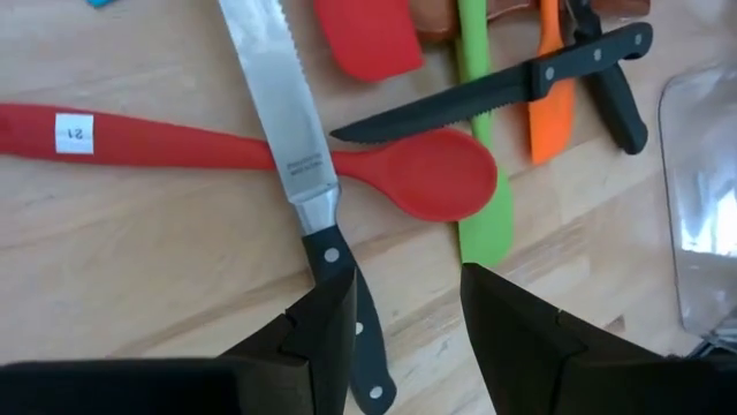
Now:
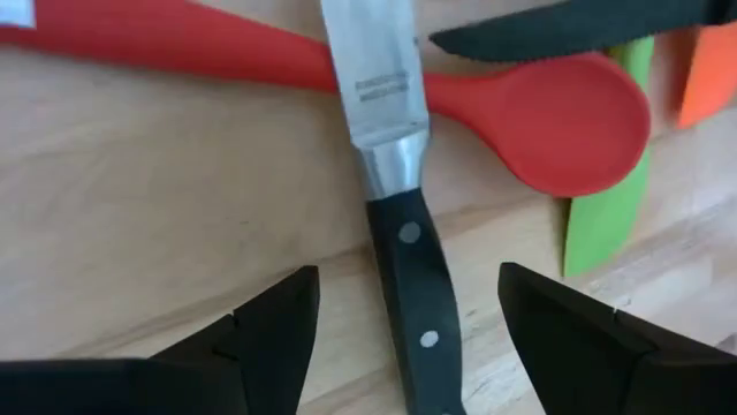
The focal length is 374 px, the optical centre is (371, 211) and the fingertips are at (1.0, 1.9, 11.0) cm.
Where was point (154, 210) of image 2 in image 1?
[159, 254]
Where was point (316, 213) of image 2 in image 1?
[269, 248]
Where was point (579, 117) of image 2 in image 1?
[443, 168]
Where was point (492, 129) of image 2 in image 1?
[383, 183]
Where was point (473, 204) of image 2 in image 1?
[384, 233]
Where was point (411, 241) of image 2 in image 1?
[333, 260]
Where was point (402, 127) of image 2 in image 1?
[320, 187]
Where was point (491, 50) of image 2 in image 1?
[374, 134]
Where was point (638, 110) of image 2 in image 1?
[485, 159]
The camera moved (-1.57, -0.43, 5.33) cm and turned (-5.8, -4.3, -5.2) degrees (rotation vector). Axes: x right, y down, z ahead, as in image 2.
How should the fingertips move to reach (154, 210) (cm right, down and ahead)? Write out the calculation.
In image 1: (159, 254)
Lens distortion: small
Without the rotation = (159, 254) rotated by (5.8, 4.3, 5.2) degrees = (194, 198)
Disparity in x = 194 - 154 = 40 px
Pixels from centre = 194 - 371 = -177 px
Depth = (focal length · move right - pixels from centre · move ahead) / disparity = (374 · (-1.57) - (-177) · 5.33) / 40 = (-587.18 - (-943.41)) / 40 = 356.23 / 40 = 8.9 cm
Right of the camera = (x - centre x) · depth / focal length = (154 - 371) · 8.9 / 374 = -5.2 cm
Down from the camera = (y - centre y) · depth / focal length = (210 - 211) · 8.9 / 374 = 0.0 cm
From the fingertips = (right, down, depth) - fingertips = (-5.2, 0.0, 8.9) - (1.0, 1.9, 11.0) = (-6.2, -1.9, -2.1) cm
Is that point where the fingertips would close? no
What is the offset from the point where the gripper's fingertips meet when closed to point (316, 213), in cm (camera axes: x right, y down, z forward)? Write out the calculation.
In image 1: (269, 248)
Lens distortion: small, but the point shifts too little to triangulate reliably
Depth ≈ 11.0 cm
Right of the camera = (x - centre x) · depth / focal length = (316 - 371) · 11.0 / 374 = -1.6 cm
Down from the camera = (y - centre y) · depth / focal length = (213 - 211) · 11.0 / 374 = 0.1 cm
From the fingertips = (right, down, depth) - fingertips = (-1.6, 0.1, 11.0) - (1.0, 1.9, 11.0) = (-2.6, -1.8, 0.0) cm
Is that point where the fingertips would close? maybe
